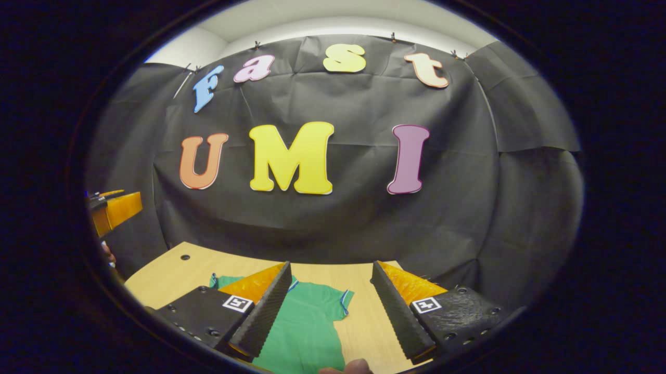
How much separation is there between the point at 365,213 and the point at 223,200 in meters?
0.63

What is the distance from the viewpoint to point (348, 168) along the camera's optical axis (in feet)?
2.05

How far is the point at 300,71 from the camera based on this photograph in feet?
1.89

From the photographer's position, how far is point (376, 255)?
70.1 centimetres

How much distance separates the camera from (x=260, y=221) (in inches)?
26.06

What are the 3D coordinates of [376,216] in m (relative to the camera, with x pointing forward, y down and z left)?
(0.668, 0.116, -0.177)

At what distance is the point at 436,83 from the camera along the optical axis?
1.786 ft

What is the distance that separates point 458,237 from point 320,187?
2.159 ft

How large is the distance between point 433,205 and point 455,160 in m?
0.24

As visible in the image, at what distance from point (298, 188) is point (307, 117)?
12.89 inches

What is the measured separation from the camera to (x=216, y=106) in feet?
1.98

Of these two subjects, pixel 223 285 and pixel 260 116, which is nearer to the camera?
pixel 223 285

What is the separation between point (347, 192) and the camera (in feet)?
2.08

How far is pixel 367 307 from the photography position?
39.6 cm

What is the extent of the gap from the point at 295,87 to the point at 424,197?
2.537 ft

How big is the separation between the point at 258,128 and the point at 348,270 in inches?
30.84

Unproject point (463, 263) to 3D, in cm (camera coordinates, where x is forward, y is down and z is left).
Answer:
(52.0, 37.5, -59.8)

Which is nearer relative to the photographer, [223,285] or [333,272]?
[223,285]

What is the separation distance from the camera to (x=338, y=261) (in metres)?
0.70

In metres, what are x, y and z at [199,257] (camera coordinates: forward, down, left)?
(0.521, 0.347, 0.621)
